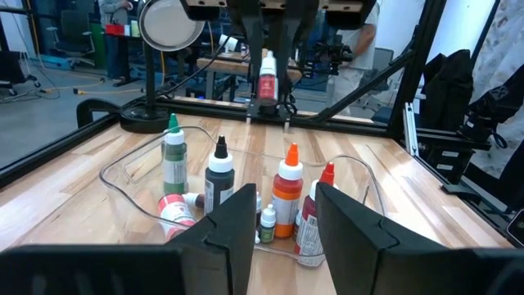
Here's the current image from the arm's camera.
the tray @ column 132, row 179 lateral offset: Left 9 inches.
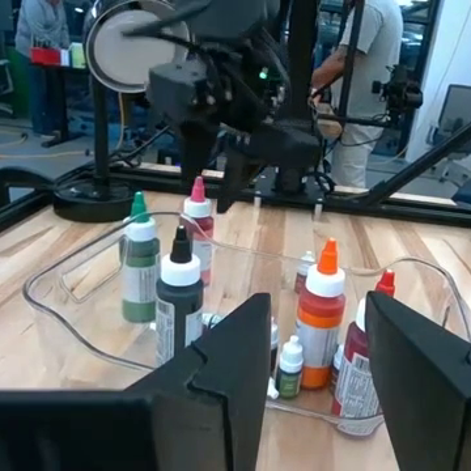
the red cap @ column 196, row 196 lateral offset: Left 4 inches.
